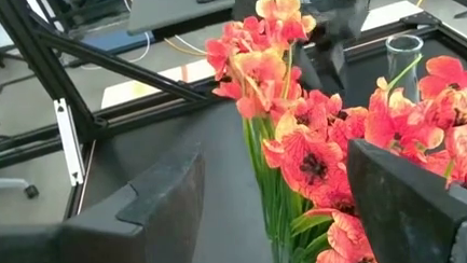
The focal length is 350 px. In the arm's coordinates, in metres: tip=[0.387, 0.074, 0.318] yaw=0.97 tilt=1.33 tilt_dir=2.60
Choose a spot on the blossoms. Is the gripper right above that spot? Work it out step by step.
Blossoms: pixel (392, 121)
Spot straight below the gripper: below the image
Error right in the image ≈ 0.046 m
Error up in the image ≈ 0.042 m
Image right, in the arm's axes = (cos(yaw), sin(yaw)) = (cos(0.97), sin(0.97)) = (0.565, 0.825)
Image up, in the arm's axes = (-sin(yaw), cos(yaw)) = (-0.825, 0.565)
Move = error right × image right + error up × image up = 0.046 × (0.565, 0.825) + 0.042 × (-0.825, 0.565) = (-0.009, 0.062) m
New position = tip + move = (0.387, 0.074) + (-0.009, 0.062) = (0.378, 0.136) m
Length of the move = √((-0.009)² + 0.062²) = 0.063 m
Lined up (within 0.02 m)? 0.063 ≥ 0.02, so no
